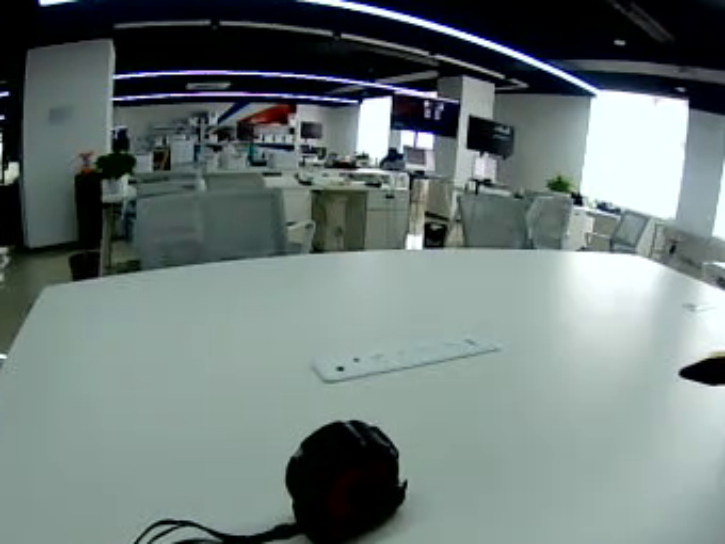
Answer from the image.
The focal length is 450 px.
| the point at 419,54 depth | 651.2 centimeters |
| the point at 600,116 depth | 596.6 centimeters |
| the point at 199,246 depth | 119.2 centimeters |
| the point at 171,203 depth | 117.1 centimeters |
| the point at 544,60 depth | 539.2 centimeters |
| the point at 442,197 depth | 592.4 centimeters |
